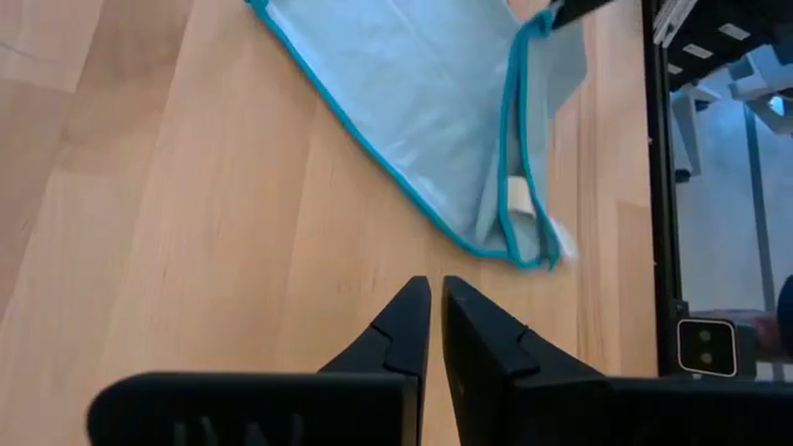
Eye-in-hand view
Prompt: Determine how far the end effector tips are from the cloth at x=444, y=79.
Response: roughly 0.265 m

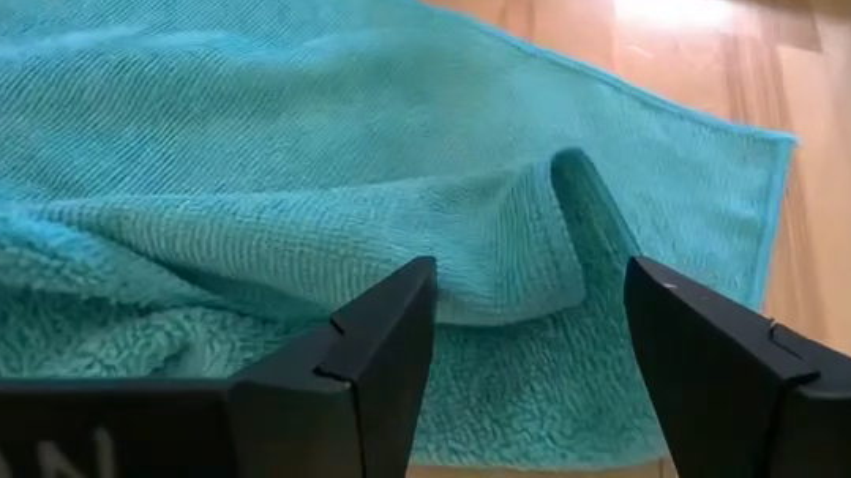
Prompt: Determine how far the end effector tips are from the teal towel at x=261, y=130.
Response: roughly 0.112 m

